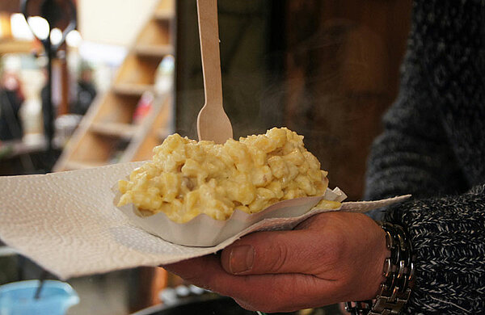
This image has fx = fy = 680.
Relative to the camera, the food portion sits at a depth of 473 millimeters.
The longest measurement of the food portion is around 138 millimeters.
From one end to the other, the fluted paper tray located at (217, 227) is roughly 142 millimeters.
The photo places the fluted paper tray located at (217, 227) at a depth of 440 millimeters.
